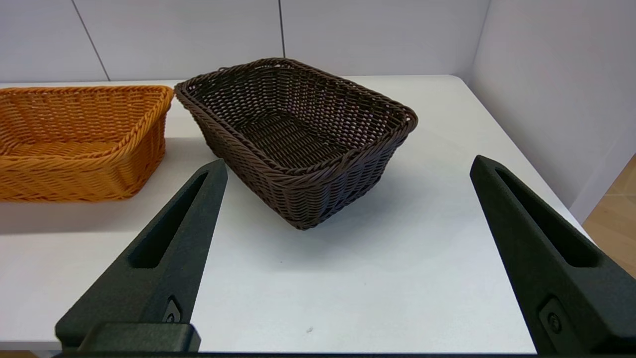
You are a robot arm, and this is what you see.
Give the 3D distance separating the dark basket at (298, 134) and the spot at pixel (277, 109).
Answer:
7.9 cm
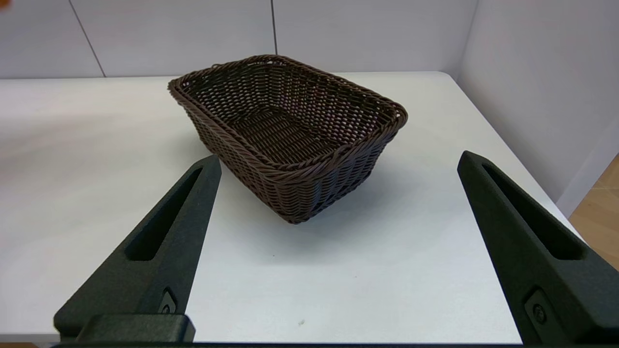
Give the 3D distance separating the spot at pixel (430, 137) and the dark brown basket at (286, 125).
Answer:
22.8 cm
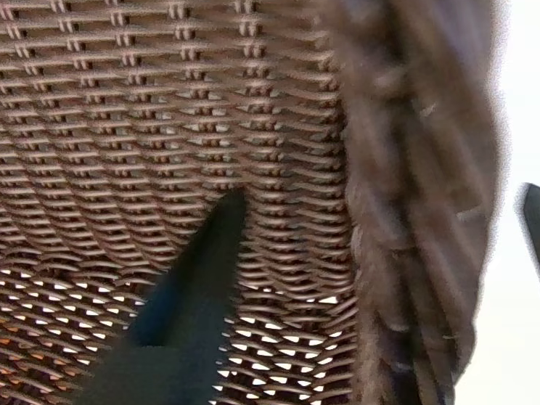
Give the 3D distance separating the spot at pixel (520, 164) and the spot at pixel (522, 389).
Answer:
15.6 cm
